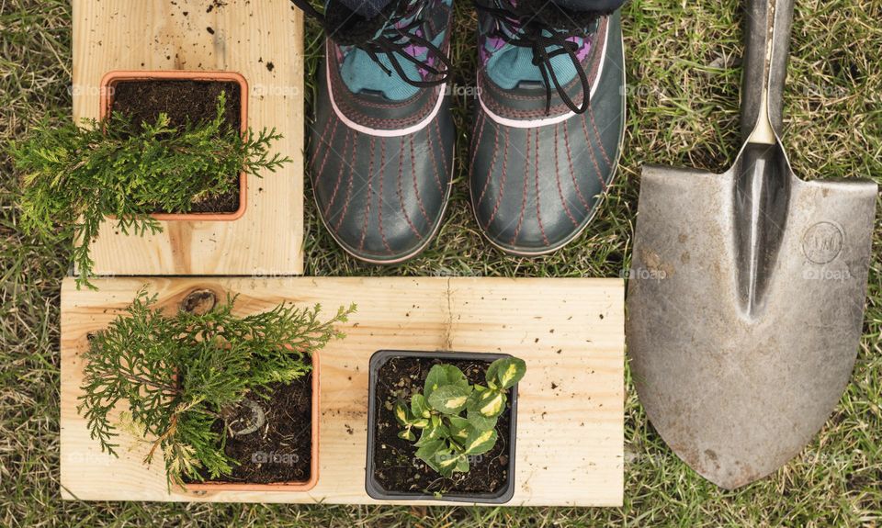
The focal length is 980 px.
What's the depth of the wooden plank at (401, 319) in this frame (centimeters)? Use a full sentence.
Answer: The wooden plank at (401, 319) appears at a camera distance of 86.7cm.
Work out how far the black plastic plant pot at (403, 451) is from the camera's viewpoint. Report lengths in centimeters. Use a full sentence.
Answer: The z-distance from the camera to the black plastic plant pot at (403, 451) is 80.3cm.
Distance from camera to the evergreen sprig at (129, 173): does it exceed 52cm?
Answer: Yes
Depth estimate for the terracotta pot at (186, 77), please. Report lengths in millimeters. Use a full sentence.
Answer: From the viewpoint of this photo, the terracotta pot at (186, 77) is 810mm away.
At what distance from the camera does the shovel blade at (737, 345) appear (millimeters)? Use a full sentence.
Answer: The z-distance from the camera to the shovel blade at (737, 345) is 875mm.
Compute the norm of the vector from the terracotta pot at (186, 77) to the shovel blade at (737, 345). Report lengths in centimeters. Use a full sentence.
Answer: The direct distance between the terracotta pot at (186, 77) and the shovel blade at (737, 345) works out to 53.0cm.
